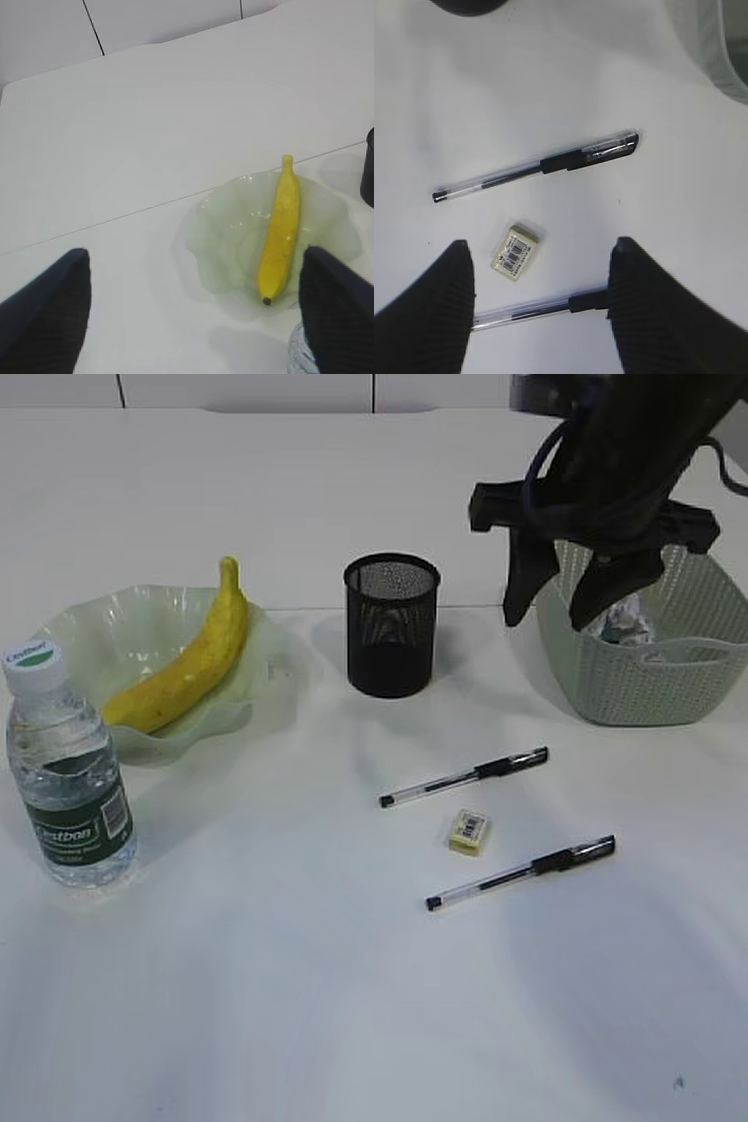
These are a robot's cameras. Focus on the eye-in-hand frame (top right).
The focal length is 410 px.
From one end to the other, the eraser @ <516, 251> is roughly 3.5 centimeters.
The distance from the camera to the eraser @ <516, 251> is 28.3 centimeters.
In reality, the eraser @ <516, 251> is 2.2 centimeters wide.
